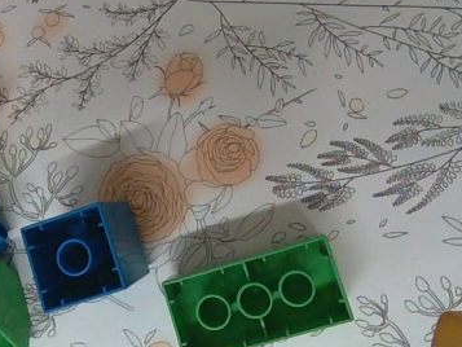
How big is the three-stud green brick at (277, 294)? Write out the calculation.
Real span ≈ 6.4 cm
Edges: (173, 324), (337, 278)
Apparent span = sqrt((337 - 173)^2 + (324 - 278)^2) = 170 px
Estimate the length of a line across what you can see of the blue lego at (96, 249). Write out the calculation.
Real span ≈ 4.4 cm
Edges: (32, 269), (139, 237)
Apparent span = sqrt((139 - 32)^2 + (269 - 237)^2) = 112 px
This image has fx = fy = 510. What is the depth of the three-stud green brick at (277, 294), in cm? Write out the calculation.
Depth = focal length * real span / apparent span = 510 * 6.4 / 170 = 19.2 cm
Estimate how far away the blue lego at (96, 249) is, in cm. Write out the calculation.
Depth = focal length * real span / apparent span = 510 * 4.4 / 112 = 20.0 cm
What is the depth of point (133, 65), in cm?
22.5
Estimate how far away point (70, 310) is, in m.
0.22
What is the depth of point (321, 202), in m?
0.20
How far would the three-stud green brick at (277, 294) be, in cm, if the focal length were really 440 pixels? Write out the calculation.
Depth = focal length * real span / apparent span = 440 * 6.4 / 170 = 16.6 cm
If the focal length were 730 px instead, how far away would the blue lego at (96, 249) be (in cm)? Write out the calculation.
Depth = focal length * real span / apparent span = 730 * 4.4 / 112 = 28.7 cm
